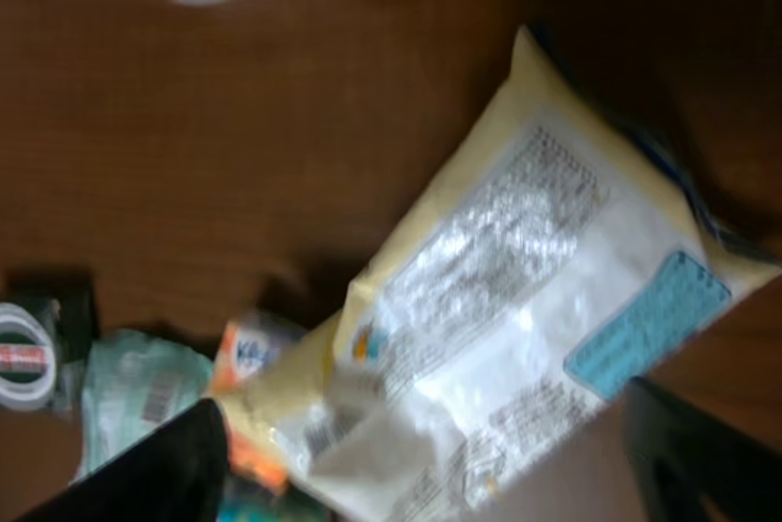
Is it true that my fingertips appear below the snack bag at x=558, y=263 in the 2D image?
Yes
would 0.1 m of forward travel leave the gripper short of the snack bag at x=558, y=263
No
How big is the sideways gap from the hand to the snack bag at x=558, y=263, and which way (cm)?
Right by 5.0 cm
